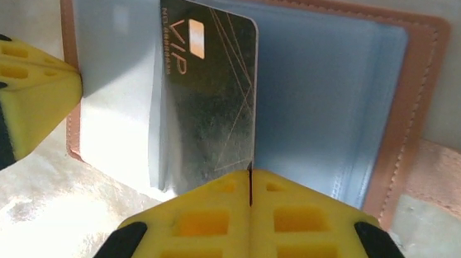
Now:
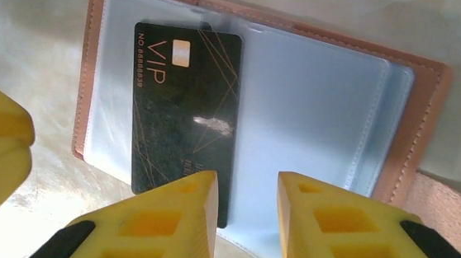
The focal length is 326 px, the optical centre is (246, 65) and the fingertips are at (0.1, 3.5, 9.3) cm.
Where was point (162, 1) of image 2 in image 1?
out of view
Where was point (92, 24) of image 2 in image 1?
[67, 18]
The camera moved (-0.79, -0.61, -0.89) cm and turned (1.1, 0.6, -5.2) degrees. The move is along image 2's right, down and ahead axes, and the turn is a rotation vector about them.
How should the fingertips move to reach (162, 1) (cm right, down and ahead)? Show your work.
Match in image 1: out of view, so can't triangulate
Depth by eye ≈ 14.2 cm
Right of the camera = (x − centre x) × depth ÷ focal length = (162 − 246) × 14.2 ÷ 326 = -3.7 cm
Down from the camera = (y − centre y) × depth ÷ focal length = (1 − 65) × 14.2 ÷ 326 = -2.8 cm
Offset = (right, down, depth) − fingertips = (-3.7, -2.8, 14.2) − (0.1, 3.5, 9.3) = (-3.8, -6.3, 4.9) cm
Would closing now pinch that exact spot? no
